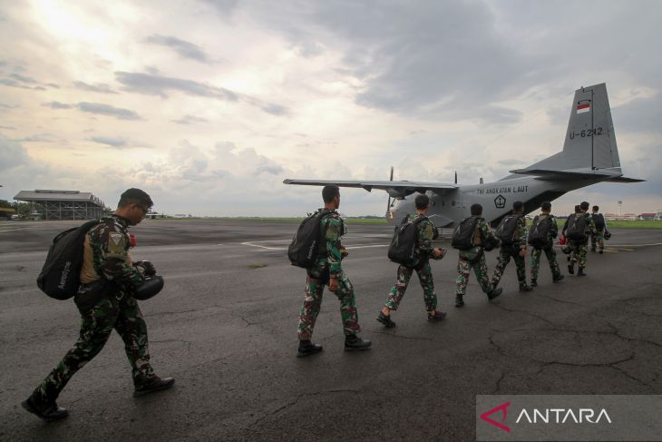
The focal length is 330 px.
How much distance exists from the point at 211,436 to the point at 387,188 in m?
19.7

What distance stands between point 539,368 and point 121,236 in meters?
4.39

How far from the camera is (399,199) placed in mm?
22219

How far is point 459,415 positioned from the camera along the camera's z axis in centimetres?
279

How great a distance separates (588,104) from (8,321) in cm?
1928

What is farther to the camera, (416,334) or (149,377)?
(416,334)

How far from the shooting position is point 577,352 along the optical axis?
4.01m

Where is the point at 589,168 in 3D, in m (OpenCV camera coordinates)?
(10.94, -2.22, 14.13)

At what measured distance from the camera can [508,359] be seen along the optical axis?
3.82 m

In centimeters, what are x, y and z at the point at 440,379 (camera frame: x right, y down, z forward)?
(110, 160, 337)

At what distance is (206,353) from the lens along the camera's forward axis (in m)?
4.09

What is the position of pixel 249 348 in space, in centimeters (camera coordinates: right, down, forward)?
(-103, 161, 425)

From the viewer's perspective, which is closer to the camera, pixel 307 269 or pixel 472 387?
pixel 472 387

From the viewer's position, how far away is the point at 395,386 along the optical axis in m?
3.26

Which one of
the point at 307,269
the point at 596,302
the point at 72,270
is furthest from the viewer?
the point at 596,302

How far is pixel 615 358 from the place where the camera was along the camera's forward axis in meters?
3.82

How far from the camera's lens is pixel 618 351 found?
4.02m

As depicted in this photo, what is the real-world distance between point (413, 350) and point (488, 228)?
306cm

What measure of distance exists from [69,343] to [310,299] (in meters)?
3.27

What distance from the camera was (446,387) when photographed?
3.21 meters

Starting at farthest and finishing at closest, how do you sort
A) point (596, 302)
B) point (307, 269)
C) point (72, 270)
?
point (596, 302)
point (307, 269)
point (72, 270)

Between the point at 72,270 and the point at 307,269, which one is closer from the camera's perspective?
the point at 72,270

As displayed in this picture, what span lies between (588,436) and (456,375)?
44.7 inches
